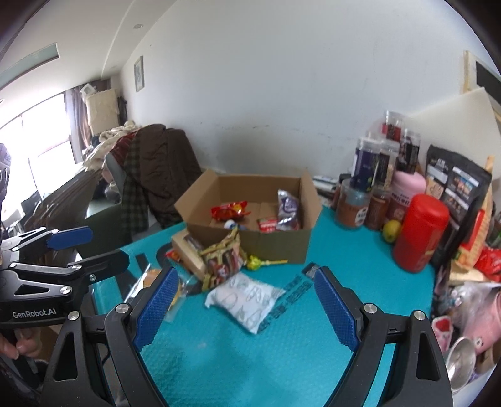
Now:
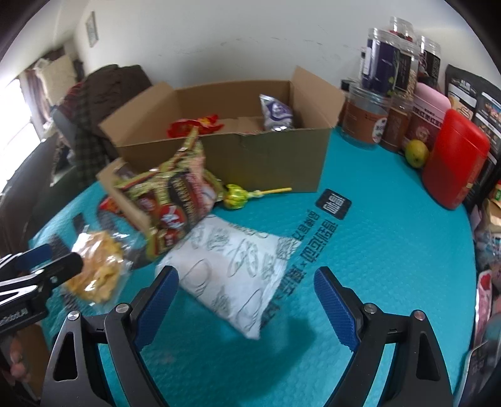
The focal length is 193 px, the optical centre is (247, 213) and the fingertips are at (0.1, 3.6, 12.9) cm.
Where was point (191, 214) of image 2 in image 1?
[231, 270]
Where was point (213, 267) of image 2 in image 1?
[239, 296]
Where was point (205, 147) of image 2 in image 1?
[240, 236]
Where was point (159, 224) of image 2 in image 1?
[212, 273]
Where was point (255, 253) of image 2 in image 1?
[260, 292]
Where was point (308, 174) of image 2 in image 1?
[299, 253]
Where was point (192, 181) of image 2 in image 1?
[233, 254]
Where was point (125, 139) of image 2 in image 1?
[189, 217]
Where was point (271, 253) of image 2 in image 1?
[268, 294]
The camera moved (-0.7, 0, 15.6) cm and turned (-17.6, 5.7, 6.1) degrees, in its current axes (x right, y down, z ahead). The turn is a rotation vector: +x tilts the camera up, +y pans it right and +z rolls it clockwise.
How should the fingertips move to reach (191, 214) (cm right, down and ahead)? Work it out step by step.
In image 1: (231, 270)
Lens distortion: too large to triangulate
Depth ≈ 14.6 cm
Right of the camera = (x − centre x) × depth ÷ focal length = (191 − 247) × 14.6 ÷ 193 = -4.2 cm
Down from the camera = (y − centre y) × depth ÷ focal length = (214 − 213) × 14.6 ÷ 193 = 0.1 cm
Offset = (right, down, depth) − fingertips = (-4.2, 0.1, 14.6) − (0.1, 3.6, 12.9) = (-4.3, -3.5, 1.7) cm
Would the fingertips close on that exact spot? no
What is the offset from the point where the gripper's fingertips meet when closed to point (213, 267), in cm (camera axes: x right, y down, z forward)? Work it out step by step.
In image 1: (239, 296)
Lens distortion: too large to triangulate
Depth ≈ 13.3 cm
Right of the camera = (x − centre x) × depth ÷ focal length = (213 − 247) × 13.3 ÷ 193 = -2.3 cm
Down from the camera = (y − centre y) × depth ÷ focal length = (267 − 213) × 13.3 ÷ 193 = 3.7 cm
Offset = (right, down, depth) − fingertips = (-2.3, 3.7, 13.3) − (0.1, 3.6, 12.9) = (-2.4, 0.1, 0.4) cm
Would the fingertips close on that exact spot? maybe
